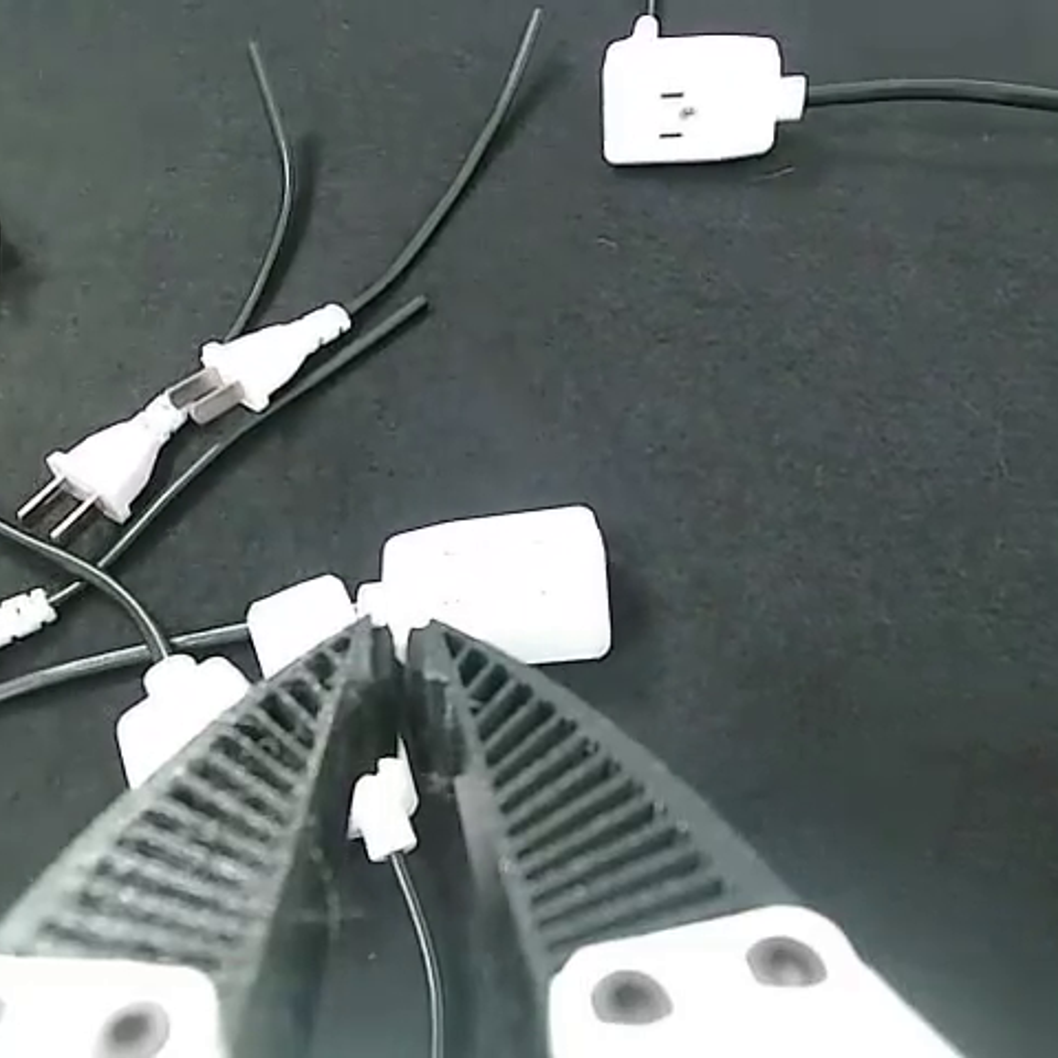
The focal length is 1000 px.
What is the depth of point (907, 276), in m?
0.267
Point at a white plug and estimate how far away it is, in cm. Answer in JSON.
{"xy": [684, 98], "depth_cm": 28.3}
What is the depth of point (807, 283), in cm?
27.0
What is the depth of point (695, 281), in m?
0.275
